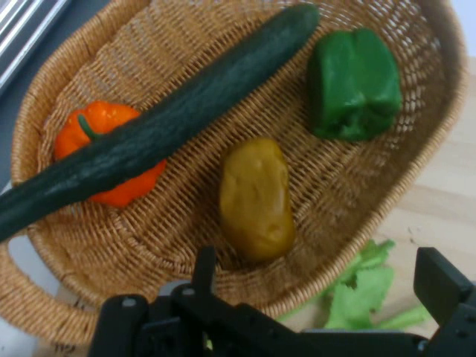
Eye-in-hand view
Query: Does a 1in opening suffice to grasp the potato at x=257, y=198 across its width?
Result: no
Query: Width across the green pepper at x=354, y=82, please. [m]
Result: Looks like 0.071m.
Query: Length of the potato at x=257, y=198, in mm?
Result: 90mm, roughly.
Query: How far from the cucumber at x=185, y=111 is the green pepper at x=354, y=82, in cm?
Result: Close to 12.6cm.
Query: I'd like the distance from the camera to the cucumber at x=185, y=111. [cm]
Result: The cucumber at x=185, y=111 sits about 31.9cm away.
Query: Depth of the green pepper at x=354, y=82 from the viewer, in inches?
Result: Approximately 13.1in.
